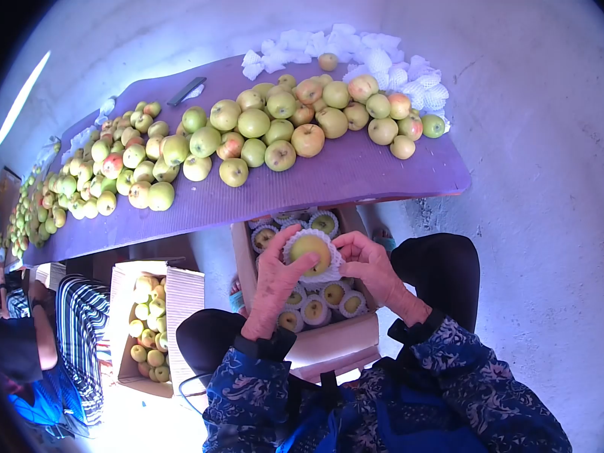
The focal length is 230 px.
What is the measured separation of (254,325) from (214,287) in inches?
23.75

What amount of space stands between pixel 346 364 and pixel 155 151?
2.853 ft

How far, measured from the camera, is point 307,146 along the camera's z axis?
45.7 cm

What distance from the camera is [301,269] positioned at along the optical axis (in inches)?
12.52

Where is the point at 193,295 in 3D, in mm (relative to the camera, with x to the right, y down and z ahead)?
(-334, 205, 629)

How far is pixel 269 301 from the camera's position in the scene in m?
0.299

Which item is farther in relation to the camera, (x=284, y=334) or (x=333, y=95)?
(x=333, y=95)

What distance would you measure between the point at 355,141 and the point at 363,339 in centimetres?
49.4

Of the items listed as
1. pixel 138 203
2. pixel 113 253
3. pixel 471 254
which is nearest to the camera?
pixel 471 254

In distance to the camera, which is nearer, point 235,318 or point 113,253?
point 235,318

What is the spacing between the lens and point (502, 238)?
1.252 ft

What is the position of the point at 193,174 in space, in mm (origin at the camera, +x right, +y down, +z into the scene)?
(-239, -114, 464)

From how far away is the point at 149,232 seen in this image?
45.3 cm

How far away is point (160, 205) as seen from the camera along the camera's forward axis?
0.444 metres

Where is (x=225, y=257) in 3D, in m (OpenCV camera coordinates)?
(-0.306, 0.121, 0.881)

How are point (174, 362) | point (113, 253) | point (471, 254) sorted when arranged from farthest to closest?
point (113, 253) > point (174, 362) > point (471, 254)

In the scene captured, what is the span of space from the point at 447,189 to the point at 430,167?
0.216ft

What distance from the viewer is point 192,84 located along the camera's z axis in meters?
0.659

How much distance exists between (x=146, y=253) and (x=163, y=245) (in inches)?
3.99

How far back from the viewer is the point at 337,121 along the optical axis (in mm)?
477

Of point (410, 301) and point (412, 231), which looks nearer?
point (410, 301)

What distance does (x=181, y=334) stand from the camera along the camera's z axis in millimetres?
334

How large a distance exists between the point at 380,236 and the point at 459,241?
49.0 centimetres
